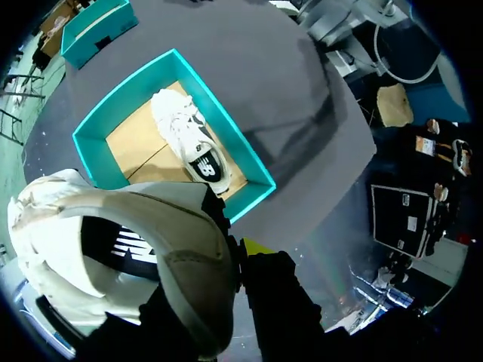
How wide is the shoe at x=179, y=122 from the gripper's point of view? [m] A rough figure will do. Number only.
0.08
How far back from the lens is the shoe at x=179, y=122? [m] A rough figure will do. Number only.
0.31
